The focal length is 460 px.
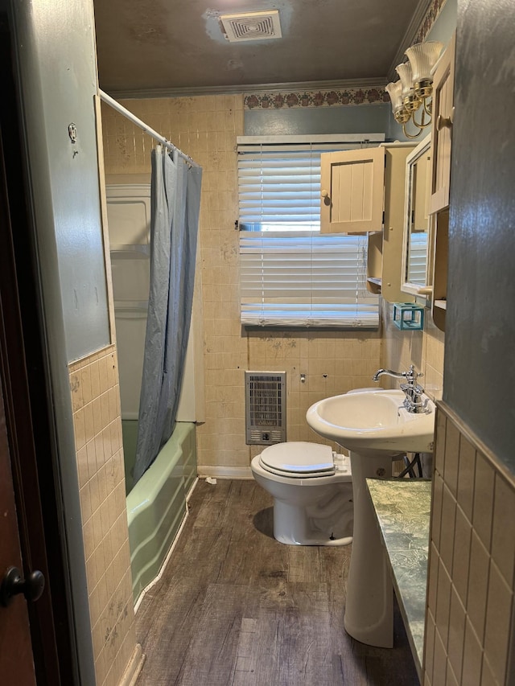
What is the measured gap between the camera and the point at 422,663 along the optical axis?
2.85ft

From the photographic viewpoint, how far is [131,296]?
2.88 m

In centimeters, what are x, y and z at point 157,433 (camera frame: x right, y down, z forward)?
(-53, 48, 247)

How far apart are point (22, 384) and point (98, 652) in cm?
91

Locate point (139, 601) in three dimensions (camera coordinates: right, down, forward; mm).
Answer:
(-514, 1130, 2025)

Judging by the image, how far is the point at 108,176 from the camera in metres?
2.74

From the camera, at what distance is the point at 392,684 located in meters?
1.64

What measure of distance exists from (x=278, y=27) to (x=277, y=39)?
0.13 meters

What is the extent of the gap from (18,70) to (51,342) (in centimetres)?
58

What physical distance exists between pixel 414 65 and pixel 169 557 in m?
2.36

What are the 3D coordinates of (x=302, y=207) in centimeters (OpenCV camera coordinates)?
(27, -83, 286)

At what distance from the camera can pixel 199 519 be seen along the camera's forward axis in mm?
2680

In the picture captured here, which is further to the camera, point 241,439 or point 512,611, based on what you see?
point 241,439

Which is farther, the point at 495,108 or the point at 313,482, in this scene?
the point at 313,482

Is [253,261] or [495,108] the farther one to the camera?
[253,261]

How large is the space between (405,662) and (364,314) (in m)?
1.80

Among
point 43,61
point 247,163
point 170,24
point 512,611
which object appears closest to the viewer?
point 512,611

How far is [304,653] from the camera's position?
5.81ft

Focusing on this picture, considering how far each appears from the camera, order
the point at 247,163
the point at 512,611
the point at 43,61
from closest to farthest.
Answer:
the point at 512,611 → the point at 43,61 → the point at 247,163

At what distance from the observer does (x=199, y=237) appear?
2.94m

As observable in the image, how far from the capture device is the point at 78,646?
1.18m

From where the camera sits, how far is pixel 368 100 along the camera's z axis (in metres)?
2.74

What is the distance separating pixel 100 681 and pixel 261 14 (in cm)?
255
